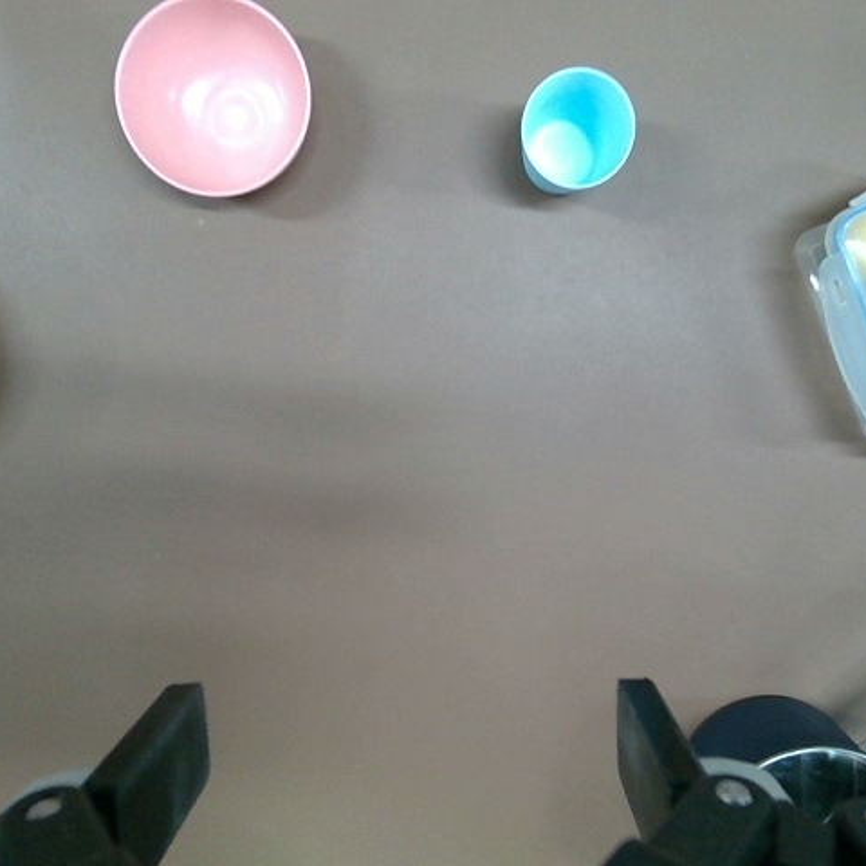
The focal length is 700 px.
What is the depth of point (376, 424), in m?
0.570
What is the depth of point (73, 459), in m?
0.571
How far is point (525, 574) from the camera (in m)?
0.593
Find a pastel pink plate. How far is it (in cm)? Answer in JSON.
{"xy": [213, 89], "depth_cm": 51.7}
